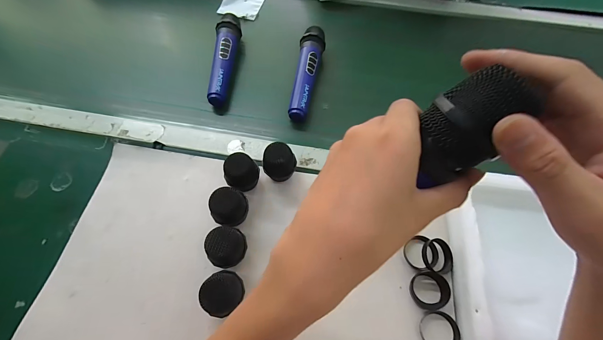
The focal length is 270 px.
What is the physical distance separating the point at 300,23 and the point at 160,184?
46.9 cm

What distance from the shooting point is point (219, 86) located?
1.504 feet

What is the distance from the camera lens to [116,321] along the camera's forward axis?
1.038 ft

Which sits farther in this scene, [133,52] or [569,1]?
[133,52]

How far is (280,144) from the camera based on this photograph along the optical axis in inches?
14.24

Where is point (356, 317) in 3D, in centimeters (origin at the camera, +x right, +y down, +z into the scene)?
(6.6, 17.9, 32.2)

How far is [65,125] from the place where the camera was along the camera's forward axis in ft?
1.459

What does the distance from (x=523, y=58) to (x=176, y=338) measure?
40.9 cm

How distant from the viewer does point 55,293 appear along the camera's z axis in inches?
13.03

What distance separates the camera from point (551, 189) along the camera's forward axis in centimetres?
13.2

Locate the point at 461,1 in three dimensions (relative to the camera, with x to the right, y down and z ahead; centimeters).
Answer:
(37.7, -39.5, 62.5)

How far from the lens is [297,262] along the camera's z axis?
143 mm

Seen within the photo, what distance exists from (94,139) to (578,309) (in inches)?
23.99

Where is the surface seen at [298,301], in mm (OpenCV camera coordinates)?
(-1, 69, 139)

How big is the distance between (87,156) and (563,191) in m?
0.549

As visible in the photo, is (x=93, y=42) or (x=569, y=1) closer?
(x=569, y=1)

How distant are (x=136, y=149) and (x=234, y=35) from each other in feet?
0.926

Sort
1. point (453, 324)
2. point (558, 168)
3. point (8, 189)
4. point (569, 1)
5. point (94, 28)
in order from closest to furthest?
1. point (558, 168)
2. point (453, 324)
3. point (8, 189)
4. point (569, 1)
5. point (94, 28)

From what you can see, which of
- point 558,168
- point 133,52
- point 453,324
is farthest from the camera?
point 133,52

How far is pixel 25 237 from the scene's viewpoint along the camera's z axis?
35.8 centimetres

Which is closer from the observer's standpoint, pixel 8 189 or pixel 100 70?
pixel 8 189

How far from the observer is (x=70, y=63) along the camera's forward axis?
0.829 m

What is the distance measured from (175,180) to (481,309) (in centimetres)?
42.6
